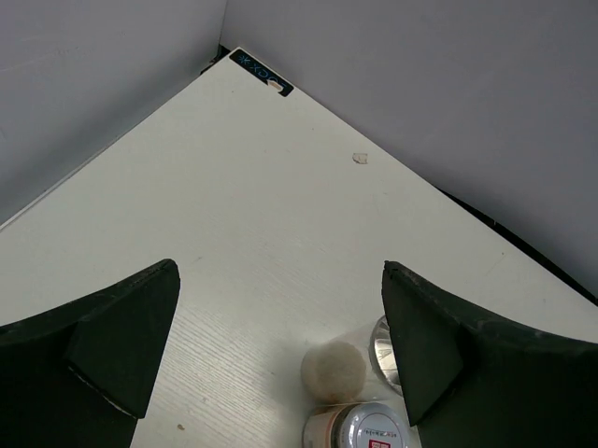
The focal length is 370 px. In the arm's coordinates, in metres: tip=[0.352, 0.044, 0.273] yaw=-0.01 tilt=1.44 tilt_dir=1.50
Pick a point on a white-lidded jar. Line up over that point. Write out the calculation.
White-lidded jar: pixel (366, 425)
Spot straight below the gripper: (182, 372)
Offset right in the image ≈ 0.142 m
Offset up in the image ≈ -0.047 m
Image right, in the arm's axes = (cos(yaw), sin(yaw)) = (cos(-0.01), sin(-0.01)) = (1.000, -0.010)
Image up, in the arm's axes = (-sin(yaw), cos(yaw)) = (0.010, 1.000)
Move = offset right · image right + offset up · image up = 0.142 · (1.000, -0.010) + (-0.047) · (0.010, 1.000) = (0.142, -0.048) m
Goal = tip + move = (0.352, 0.044) + (0.142, -0.048) = (0.494, -0.004) m
Distance to move = √(0.142² + (-0.048)²) = 0.150 m
Lined up before the move (within 0.02 m)? 0.150 ≥ 0.02, so no
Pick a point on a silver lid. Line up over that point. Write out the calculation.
Silver lid: pixel (383, 359)
Spot straight below the gripper: (182, 372)
Offset right in the image ≈ 0.124 m
Offset up in the image ≈ -0.006 m, ignoring height (the point only appears above the landing spot because of the viewpoint)
Image right, in the arm's axes = (cos(yaw), sin(yaw)) = (cos(-0.01), sin(-0.01)) = (1.000, -0.010)
Image up, in the arm's axes = (-sin(yaw), cos(yaw)) = (0.010, 1.000)
Move = offset right · image right + offset up · image up = 0.124 · (1.000, -0.010) + (-0.006) · (0.010, 1.000) = (0.124, -0.007) m
Goal = tip + move = (0.352, 0.044) + (0.124, -0.007) = (0.476, 0.037) m
Distance to move = √(0.124² + (-0.007)²) = 0.124 m
Lined up before the move (within 0.02 m)? 0.124 ≥ 0.02, so no
